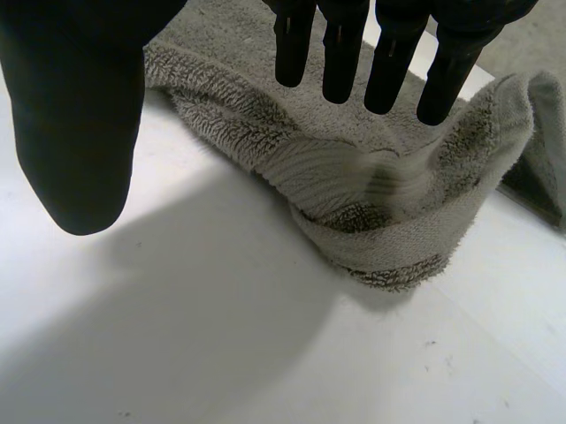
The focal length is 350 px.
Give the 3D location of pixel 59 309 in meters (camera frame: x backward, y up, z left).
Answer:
(-0.121, -0.035, 0.077)

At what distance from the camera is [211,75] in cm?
19.8

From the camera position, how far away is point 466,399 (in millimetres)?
149

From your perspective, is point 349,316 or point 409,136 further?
point 409,136

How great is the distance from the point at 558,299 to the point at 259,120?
0.718 feet

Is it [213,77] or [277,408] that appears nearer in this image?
[277,408]

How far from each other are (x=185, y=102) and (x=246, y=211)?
78 mm

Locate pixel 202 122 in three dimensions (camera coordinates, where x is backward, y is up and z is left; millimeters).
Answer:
(-192, 48, 42)

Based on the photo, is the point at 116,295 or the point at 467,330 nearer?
the point at 116,295

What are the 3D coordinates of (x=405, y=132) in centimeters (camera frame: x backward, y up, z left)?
(-27.3, 6.1, -9.9)

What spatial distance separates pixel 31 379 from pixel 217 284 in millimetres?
67

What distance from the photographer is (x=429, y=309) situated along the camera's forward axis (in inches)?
6.85

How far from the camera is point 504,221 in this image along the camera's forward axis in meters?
0.257

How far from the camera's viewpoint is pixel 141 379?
0.117 metres

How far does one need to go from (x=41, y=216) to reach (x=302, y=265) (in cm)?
11.1

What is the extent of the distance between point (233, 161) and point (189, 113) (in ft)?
0.129

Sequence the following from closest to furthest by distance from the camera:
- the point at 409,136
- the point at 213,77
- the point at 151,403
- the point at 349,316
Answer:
1. the point at 151,403
2. the point at 349,316
3. the point at 213,77
4. the point at 409,136

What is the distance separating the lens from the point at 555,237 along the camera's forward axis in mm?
271

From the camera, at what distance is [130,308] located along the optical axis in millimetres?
128

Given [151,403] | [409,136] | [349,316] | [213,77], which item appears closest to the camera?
[151,403]

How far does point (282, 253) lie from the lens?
0.536 feet

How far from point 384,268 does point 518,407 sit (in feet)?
0.283

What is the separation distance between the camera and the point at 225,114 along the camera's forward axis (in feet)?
0.637
